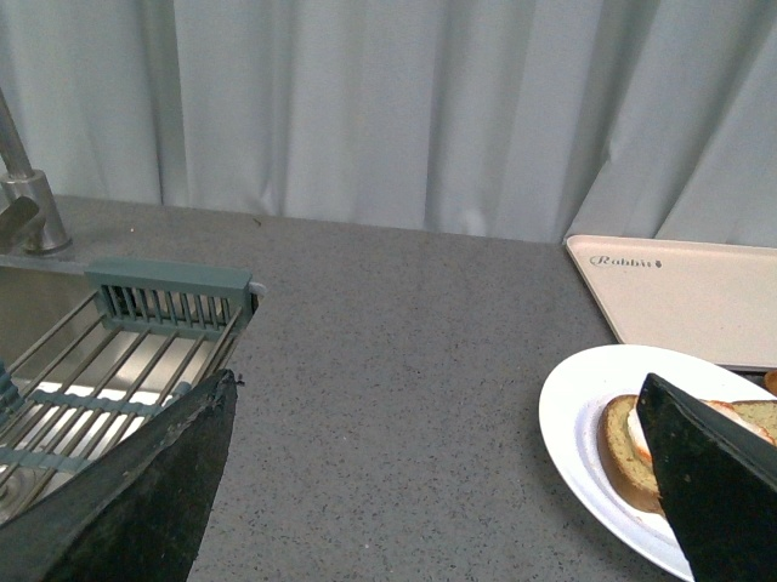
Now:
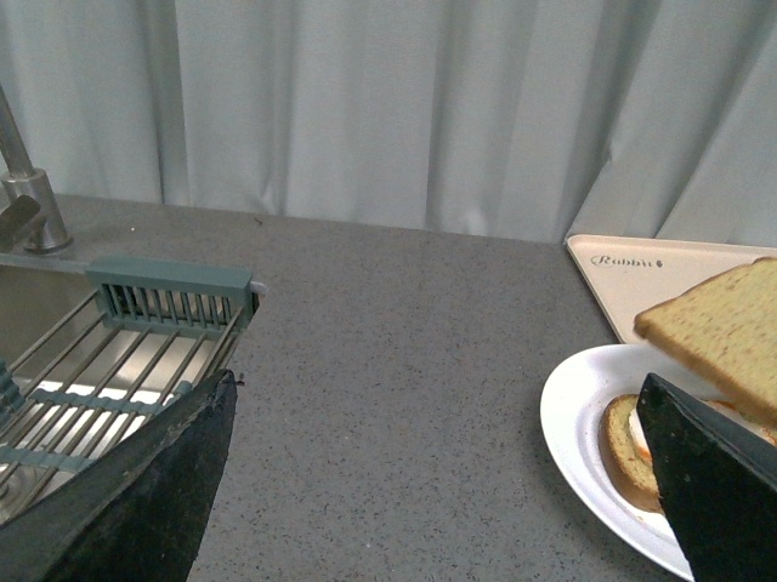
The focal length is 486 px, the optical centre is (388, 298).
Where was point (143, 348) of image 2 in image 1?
[143, 349]
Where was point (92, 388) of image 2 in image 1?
[91, 389]
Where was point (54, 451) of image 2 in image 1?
[53, 452]
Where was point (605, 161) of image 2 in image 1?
[604, 161]
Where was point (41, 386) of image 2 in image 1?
[41, 387]
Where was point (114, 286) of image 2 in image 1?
[113, 287]
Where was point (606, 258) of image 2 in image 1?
[605, 259]
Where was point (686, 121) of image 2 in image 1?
[685, 121]
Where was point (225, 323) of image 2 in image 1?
[224, 323]
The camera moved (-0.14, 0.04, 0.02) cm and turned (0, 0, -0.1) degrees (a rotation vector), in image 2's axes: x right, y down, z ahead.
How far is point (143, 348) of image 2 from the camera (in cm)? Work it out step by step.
Same point in image 1: (143, 349)
Lens distortion: small
With the camera's turn undone = (143, 349) rotated by (0, 0, 0.1) degrees = (143, 349)
Shift in y = 349 - 348 = 1 px, too small to triangulate
Depth by eye ≈ 51.8 cm
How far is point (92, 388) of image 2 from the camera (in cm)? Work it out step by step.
Same point in image 1: (91, 389)
Lens distortion: small
With the camera's turn undone = (91, 389) rotated by (0, 0, 0.1) degrees = (91, 388)
Shift in x = 91 - 92 = -1 px, too small to triangulate
Depth by eye ≈ 46.7 cm
